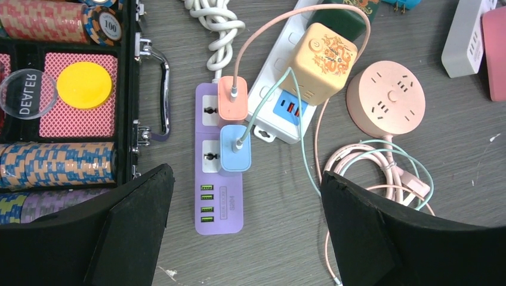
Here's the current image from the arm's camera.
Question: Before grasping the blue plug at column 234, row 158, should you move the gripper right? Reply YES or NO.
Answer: NO

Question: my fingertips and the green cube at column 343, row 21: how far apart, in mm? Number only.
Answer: 223

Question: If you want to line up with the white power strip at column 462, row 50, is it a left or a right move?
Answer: right

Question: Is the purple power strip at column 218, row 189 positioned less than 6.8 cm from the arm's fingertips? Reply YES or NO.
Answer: NO

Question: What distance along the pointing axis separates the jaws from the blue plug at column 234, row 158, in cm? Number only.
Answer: 5.5

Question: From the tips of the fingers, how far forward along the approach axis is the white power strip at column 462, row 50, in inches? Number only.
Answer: 9.6

